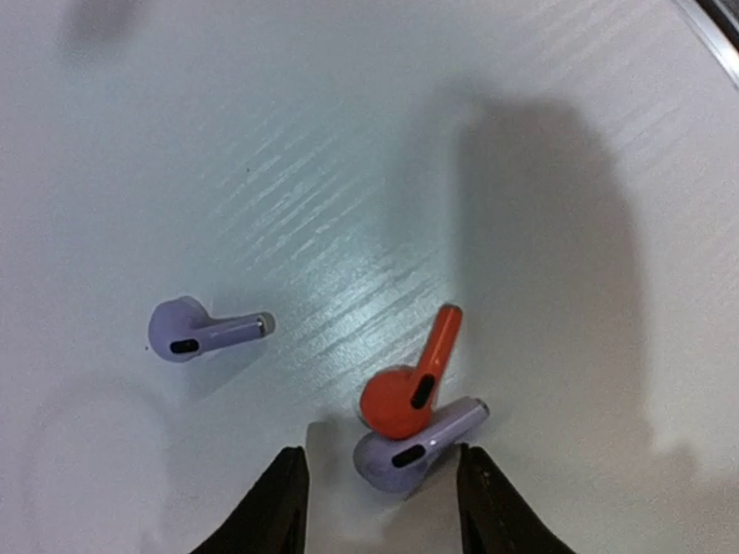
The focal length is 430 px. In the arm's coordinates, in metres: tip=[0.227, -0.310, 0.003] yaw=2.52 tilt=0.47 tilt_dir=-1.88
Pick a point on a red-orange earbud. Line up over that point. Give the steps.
Red-orange earbud: pixel (415, 388)
Where the gripper would land: (382, 468)
Error right in the picture ≈ 0.008 m
Error up in the picture ≈ 0.022 m
Picture right, in the arm's axes = (cos(yaw), sin(yaw)) = (cos(2.52), sin(2.52)) = (-0.813, 0.582)
Picture up, in the arm's axes = (-sin(yaw), cos(yaw)) = (-0.582, -0.813)
Move = error right · picture right + error up · picture up = 0.008 · (-0.813, 0.582) + 0.022 · (-0.582, -0.813) = (-0.019, -0.013) m
Goal = tip + move = (0.227, -0.310) + (-0.019, -0.013) = (0.208, -0.323) m
Length of the move = √((-0.019)² + (-0.013)²) = 0.023 m
Lined up before the move (within 0.02 m)? 0.023 ≥ 0.02, so no
